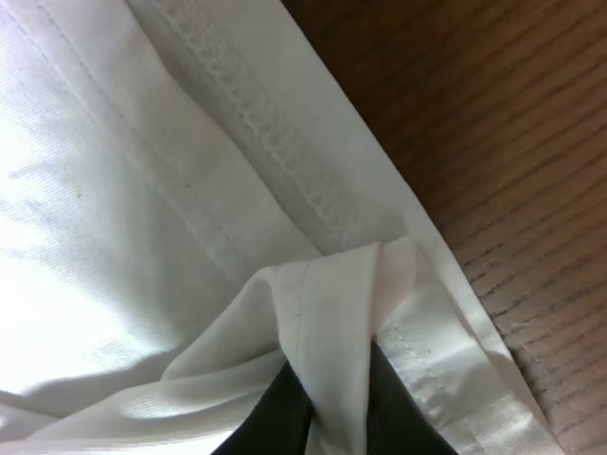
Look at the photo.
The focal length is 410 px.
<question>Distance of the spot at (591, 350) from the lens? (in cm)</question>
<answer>9.2</answer>
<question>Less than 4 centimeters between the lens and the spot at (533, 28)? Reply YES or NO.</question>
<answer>NO.</answer>
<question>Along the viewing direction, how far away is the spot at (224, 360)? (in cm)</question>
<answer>9.8</answer>
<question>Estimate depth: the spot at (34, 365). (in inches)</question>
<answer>4.2</answer>
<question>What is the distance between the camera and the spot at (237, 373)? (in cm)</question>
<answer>9.8</answer>
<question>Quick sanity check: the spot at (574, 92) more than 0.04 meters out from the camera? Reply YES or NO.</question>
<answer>YES.</answer>
